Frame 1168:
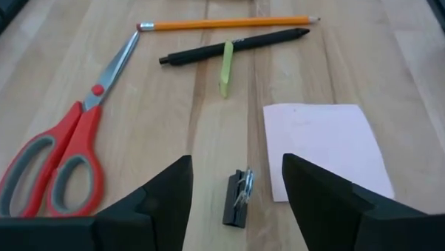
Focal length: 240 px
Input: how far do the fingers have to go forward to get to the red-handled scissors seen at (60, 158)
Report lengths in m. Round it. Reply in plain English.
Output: Around 0.07 meters forward.
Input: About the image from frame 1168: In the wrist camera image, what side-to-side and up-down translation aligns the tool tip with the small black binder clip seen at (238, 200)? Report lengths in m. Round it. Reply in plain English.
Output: Move 0.01 meters right and 0.05 meters down.
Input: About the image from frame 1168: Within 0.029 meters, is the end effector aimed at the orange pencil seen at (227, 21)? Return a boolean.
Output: False
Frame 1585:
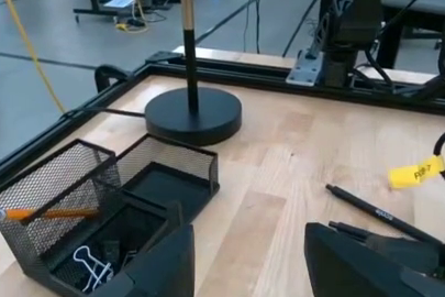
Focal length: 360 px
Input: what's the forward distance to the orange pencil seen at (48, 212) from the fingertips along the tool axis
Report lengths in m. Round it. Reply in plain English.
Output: Approximately 0.18 meters.
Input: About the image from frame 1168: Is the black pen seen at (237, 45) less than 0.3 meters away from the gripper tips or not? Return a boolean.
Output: True
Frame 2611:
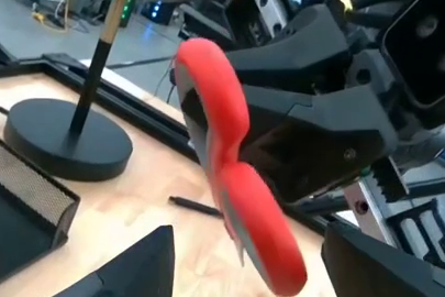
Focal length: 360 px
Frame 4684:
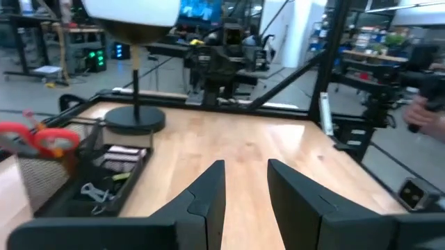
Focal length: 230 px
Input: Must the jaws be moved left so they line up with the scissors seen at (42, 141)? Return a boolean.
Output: True
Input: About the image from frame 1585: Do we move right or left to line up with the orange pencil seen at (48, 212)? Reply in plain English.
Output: Left, that's it.
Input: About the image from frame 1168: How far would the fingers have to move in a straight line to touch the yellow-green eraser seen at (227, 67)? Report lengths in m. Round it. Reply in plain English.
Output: 0.11 meters away.
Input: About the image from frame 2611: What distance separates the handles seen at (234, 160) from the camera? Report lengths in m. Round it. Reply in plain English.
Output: The handles seen at (234, 160) sit about 0.09 meters away.
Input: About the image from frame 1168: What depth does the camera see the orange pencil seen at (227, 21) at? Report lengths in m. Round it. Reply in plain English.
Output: It's roughly 0.24 meters from the lens.
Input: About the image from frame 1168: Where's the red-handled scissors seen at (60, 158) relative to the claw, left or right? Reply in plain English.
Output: Left, no doubt.
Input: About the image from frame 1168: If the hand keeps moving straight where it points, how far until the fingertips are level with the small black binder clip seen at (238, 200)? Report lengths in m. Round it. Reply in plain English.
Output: About 0.04 meters.
